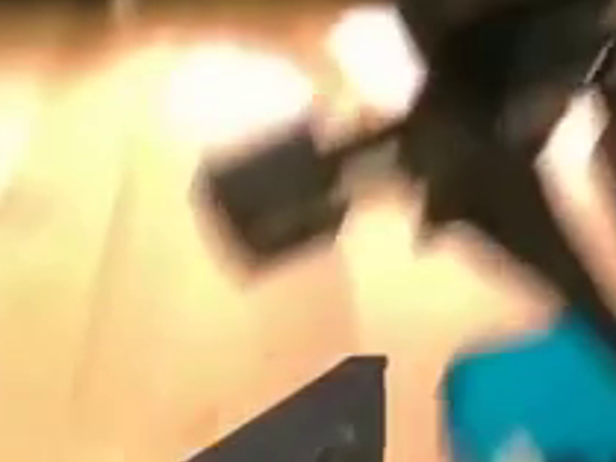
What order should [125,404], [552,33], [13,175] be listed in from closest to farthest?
[552,33] → [125,404] → [13,175]

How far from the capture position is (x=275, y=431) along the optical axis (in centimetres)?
8.6

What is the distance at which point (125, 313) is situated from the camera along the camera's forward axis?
1.189ft

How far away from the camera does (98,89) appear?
0.478 m

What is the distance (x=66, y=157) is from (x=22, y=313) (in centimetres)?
9.4

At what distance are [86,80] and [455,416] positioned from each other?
0.293m

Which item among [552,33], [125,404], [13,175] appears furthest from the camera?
[13,175]

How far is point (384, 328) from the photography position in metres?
0.351

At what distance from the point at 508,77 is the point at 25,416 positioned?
0.638 feet

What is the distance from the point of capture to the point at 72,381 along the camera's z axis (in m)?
0.339

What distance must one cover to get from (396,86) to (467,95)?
0.235 m

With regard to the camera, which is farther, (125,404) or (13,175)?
(13,175)

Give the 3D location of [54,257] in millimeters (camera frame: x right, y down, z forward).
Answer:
(-95, 10, 387)

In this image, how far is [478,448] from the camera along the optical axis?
0.271m

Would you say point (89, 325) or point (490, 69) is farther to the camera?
point (89, 325)

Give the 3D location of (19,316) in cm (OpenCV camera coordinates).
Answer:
(-10.2, 3.1, 36.4)

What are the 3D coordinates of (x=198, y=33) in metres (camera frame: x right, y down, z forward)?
(-0.055, -0.104, 0.518)

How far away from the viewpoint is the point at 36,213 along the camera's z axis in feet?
1.338

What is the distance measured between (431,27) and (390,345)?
0.141 meters

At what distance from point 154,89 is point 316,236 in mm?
253

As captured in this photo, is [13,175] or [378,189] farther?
[13,175]

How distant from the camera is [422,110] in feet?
0.825

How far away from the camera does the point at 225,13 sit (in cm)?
53.5
